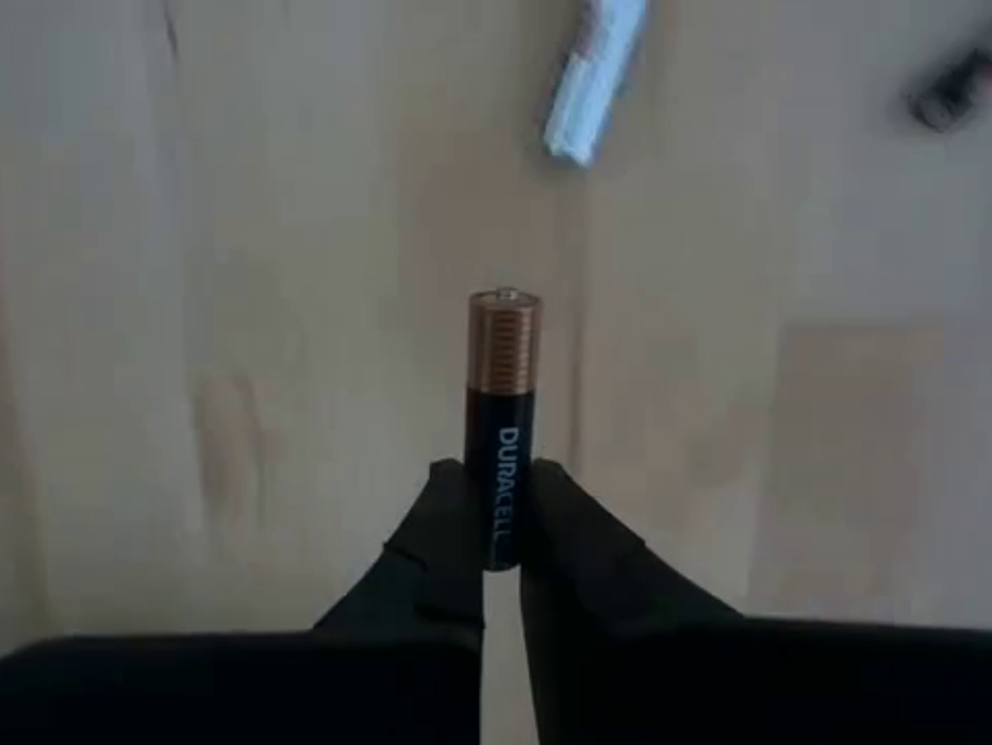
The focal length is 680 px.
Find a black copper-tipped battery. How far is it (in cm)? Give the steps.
Pixel: (503, 310)
Edges: (496, 569), (506, 289)
Apparent size = sqrt((506 - 496)**2 + (569 - 289)**2) = 280 px
Real size ~ 3.8 cm
Distance from the camera = focal length * real size / apparent size = 680 * 3.8 / 280 = 9.2 cm
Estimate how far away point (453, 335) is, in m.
0.156
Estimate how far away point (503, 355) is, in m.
0.089
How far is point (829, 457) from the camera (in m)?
0.166
